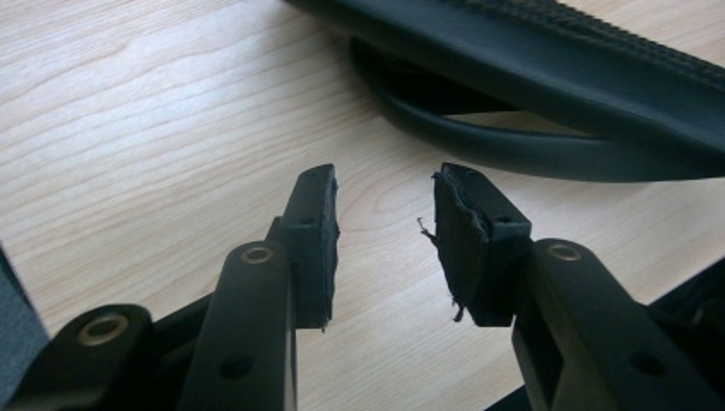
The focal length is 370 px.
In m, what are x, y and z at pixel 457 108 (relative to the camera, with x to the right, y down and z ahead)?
(0.052, -0.054, 0.205)

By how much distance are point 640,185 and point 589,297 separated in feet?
0.741

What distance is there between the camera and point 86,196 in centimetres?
18.0

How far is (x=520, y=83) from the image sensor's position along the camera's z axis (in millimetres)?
147

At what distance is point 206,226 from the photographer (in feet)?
0.621

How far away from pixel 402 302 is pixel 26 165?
0.652 ft

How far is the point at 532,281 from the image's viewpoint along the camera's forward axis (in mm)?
75

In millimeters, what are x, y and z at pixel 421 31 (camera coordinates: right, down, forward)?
(23, -67, 142)

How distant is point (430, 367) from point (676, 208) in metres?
0.195

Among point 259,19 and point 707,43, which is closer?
point 259,19

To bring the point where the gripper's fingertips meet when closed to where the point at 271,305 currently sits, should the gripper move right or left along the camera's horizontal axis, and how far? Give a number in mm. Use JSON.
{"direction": "left", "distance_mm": 26}

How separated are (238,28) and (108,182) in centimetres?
10.3

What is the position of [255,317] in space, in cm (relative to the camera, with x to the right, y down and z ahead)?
(-1.8, 1.8, 6.1)

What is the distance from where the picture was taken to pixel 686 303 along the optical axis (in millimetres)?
241

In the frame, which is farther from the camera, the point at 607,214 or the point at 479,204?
the point at 607,214

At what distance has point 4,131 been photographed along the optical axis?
6.87 inches

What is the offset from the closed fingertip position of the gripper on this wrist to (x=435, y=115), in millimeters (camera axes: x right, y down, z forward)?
(27, -48, 77)

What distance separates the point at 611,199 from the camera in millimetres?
235

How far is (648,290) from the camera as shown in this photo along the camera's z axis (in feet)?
0.776

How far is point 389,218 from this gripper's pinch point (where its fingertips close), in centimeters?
9.6

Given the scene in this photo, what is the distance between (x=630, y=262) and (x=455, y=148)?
14.9 centimetres

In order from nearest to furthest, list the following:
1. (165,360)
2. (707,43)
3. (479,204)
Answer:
(165,360) < (479,204) < (707,43)

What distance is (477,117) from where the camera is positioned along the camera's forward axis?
0.221 metres

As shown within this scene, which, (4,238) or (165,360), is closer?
(165,360)

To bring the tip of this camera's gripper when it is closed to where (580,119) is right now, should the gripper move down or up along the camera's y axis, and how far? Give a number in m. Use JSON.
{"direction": "up", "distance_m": 0.038}

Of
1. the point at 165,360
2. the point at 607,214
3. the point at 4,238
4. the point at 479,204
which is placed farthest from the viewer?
the point at 607,214

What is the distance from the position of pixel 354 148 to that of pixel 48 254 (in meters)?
0.158
